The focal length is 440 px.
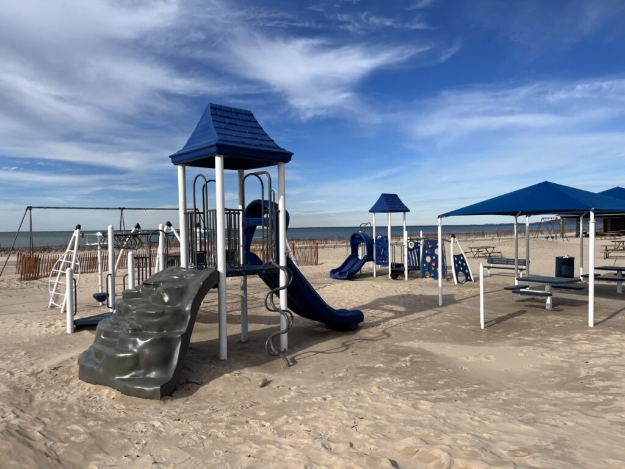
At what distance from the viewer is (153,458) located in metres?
3.54

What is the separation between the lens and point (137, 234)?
9.30 metres

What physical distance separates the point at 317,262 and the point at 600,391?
759 inches

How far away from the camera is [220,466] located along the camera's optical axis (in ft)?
11.2

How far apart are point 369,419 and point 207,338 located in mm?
4409

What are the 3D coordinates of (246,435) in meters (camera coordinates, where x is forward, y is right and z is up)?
(3.96, -0.60, -1.81)

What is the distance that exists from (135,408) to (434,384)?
131 inches

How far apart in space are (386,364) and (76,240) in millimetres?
7668

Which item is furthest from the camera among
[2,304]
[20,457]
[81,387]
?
[2,304]

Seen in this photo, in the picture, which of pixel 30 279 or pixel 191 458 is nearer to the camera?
pixel 191 458

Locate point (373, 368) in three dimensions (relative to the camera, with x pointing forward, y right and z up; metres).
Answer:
(5.88, 0.81, -1.79)

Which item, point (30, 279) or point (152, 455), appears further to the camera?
point (30, 279)

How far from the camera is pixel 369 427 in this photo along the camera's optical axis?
3949mm

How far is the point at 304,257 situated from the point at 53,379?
18.8 metres

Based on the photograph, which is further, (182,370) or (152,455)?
(182,370)

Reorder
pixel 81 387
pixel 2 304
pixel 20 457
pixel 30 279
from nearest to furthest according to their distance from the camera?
1. pixel 20 457
2. pixel 81 387
3. pixel 2 304
4. pixel 30 279

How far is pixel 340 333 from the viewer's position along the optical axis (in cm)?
809

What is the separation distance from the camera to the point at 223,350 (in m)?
6.35

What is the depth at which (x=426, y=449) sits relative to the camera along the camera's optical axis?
3467 mm

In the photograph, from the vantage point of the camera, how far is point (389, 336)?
7750 millimetres

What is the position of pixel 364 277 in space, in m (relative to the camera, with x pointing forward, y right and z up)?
(17.03, 2.02, -1.67)

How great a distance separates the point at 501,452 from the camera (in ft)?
11.1

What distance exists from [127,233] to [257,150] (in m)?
4.35
